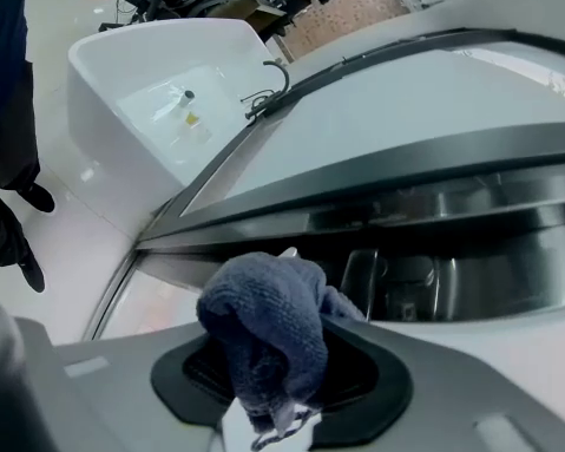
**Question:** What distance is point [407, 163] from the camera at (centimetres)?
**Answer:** Point [407, 163] sits about 16.0 cm away.

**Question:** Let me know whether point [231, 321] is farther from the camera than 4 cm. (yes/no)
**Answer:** Yes.

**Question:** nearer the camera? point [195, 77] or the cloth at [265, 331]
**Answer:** Should be the cloth at [265, 331].

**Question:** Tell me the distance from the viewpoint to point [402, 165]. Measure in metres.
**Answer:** Its depth is about 0.162 m.

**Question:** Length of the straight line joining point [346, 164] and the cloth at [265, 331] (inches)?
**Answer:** It comes to 8.3 in.

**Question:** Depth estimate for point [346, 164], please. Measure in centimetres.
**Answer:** Roughly 21.6 cm from the viewpoint.

